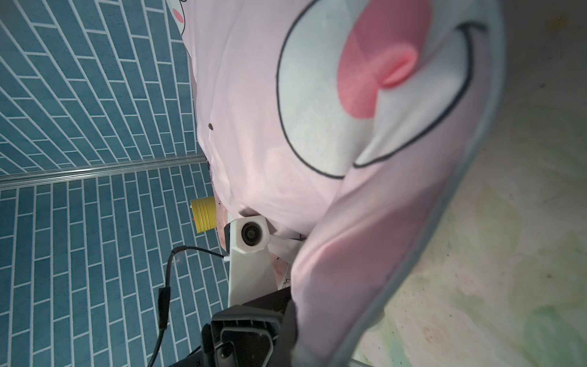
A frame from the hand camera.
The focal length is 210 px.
lens-to-pixel (390, 344) distance	234 millimetres.
pixel (168, 102) / pixel (163, 269) distance	555 millimetres.
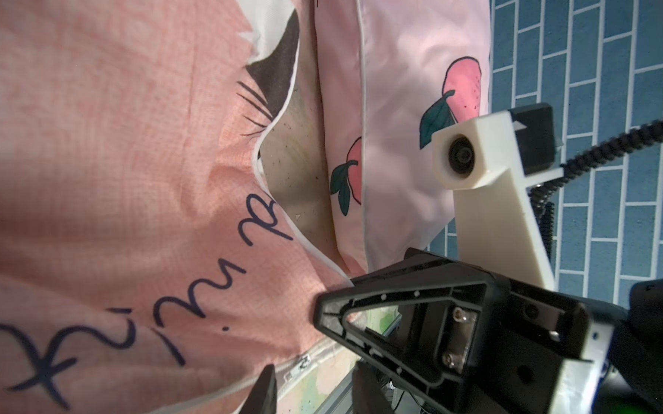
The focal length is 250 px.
lens-to-pixel (141, 227) distance	88 millimetres.
pixel (168, 129) / pixel (232, 160) distance	45 millimetres.
